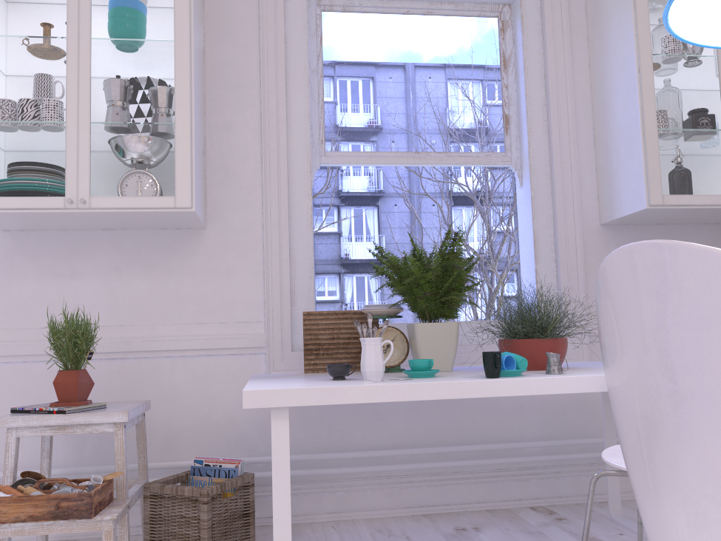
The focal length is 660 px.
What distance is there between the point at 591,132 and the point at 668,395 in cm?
271

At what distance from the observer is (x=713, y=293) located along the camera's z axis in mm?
570

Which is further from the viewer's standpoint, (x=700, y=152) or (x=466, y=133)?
(x=466, y=133)

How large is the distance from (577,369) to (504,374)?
402 mm

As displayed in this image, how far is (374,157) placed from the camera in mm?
3081

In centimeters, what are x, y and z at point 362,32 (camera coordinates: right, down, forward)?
(1, -114, 315)

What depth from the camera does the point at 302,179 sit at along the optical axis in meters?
2.93

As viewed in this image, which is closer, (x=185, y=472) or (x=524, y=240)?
(x=185, y=472)

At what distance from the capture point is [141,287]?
276cm

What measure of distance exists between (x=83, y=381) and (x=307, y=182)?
1.26 meters

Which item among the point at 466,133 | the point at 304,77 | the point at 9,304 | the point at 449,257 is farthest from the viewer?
the point at 466,133

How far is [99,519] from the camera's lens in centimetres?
192

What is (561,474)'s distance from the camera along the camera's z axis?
2.89 m

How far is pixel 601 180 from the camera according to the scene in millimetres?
3032

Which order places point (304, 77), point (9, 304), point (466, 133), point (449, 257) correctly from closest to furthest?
point (449, 257), point (9, 304), point (304, 77), point (466, 133)

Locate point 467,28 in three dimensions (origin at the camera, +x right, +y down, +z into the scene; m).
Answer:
(0.53, -1.19, 3.22)

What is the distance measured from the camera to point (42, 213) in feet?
7.87

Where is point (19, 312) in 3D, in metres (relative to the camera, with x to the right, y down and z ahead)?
(-1.39, 0.17, 2.68)

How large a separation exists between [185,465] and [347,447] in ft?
2.20

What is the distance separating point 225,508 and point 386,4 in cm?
237

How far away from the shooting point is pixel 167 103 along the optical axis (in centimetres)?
245

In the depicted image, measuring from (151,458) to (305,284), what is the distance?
958mm

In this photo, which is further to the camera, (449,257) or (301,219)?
(301,219)
